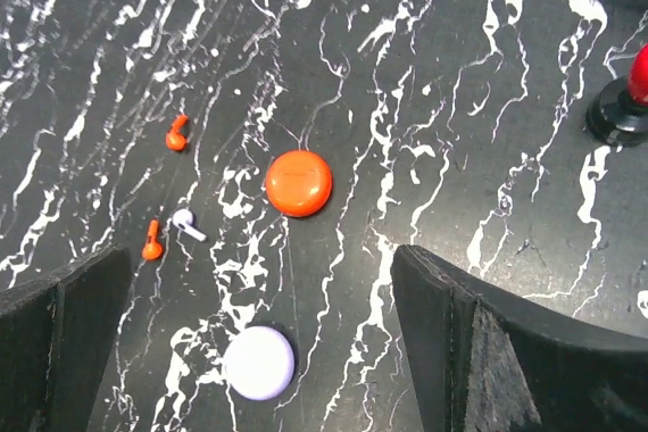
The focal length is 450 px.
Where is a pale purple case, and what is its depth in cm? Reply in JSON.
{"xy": [258, 363], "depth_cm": 30.4}
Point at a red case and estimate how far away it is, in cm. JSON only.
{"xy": [299, 182], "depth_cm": 32.4}
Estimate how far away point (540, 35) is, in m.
0.317
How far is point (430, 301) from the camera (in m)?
0.113
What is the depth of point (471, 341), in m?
0.090
